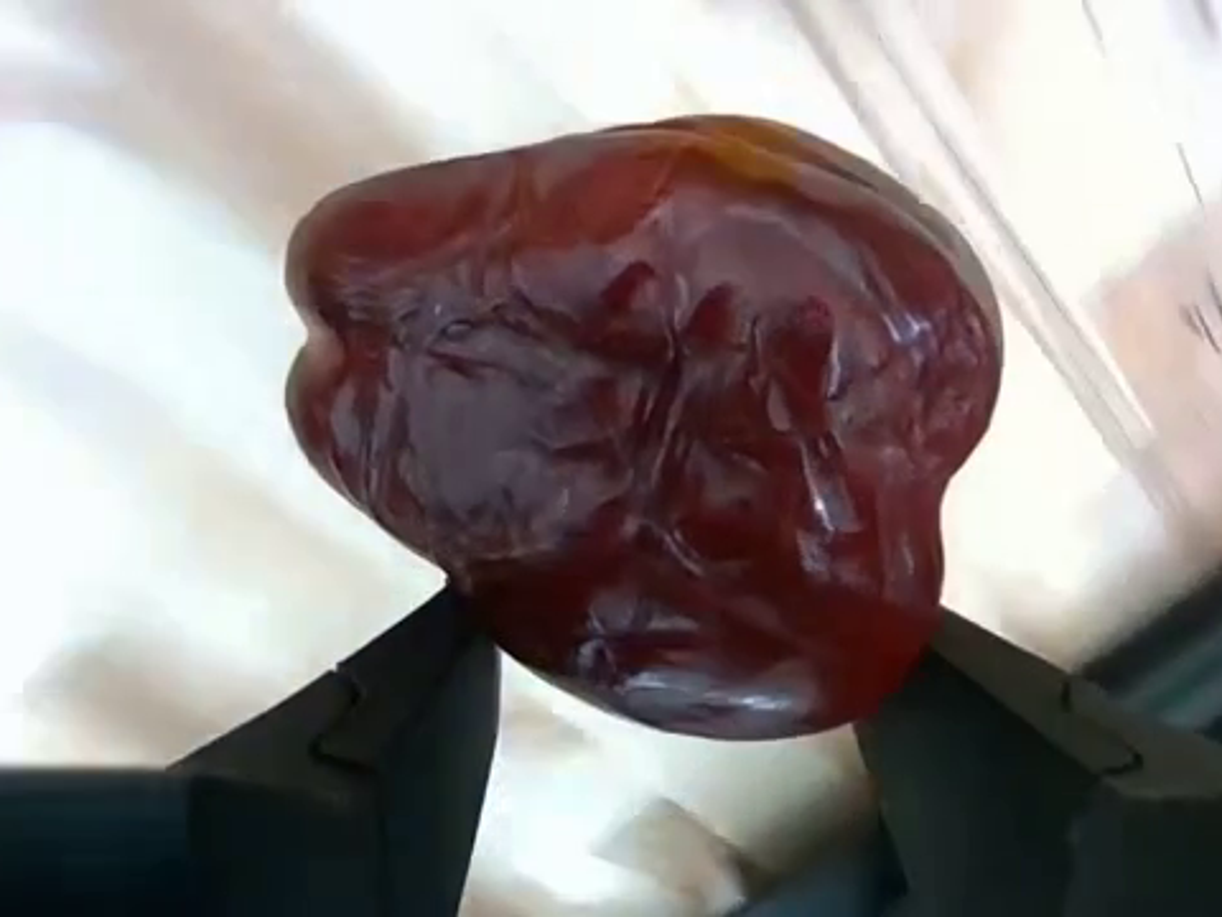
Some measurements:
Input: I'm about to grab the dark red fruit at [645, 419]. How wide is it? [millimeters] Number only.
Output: 75
